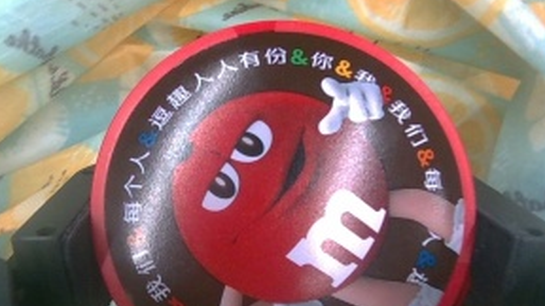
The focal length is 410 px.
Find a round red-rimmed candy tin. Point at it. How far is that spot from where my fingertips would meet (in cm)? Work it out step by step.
Where the fingertips would meet: pixel (277, 205), depth ≈ 11.2 cm
Round red-rimmed candy tin: pixel (282, 187), depth ≈ 7.9 cm
Forward = object depth - fingertip depth = 7.9 - 11.2 = -3.3 cm
Right of the fingertips ≈ -0.2 cm
Down from the fingertips ≈ -0.4 cm
Distance = sqrt(forward^2 + right^2 + down^2) = sqrt((-3.3)^2 + (-0.2)^2 + (-0.4)^2) = 3.3 cm
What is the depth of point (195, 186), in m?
0.080
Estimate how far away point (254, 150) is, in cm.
7.9
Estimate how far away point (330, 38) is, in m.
0.078
